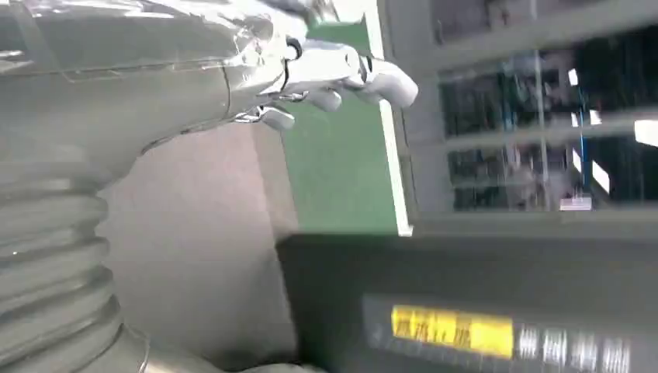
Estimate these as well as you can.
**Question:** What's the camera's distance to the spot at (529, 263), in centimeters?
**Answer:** approximately 20.0 cm

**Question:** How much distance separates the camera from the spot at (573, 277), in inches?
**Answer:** approximately 7.4 in

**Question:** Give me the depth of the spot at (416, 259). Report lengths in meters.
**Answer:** approximately 0.240 m

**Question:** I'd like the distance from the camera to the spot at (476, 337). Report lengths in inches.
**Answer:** approximately 9.0 in

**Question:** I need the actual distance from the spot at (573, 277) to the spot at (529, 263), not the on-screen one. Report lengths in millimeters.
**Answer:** approximately 23 mm

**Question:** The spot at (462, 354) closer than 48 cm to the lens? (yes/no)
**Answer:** yes

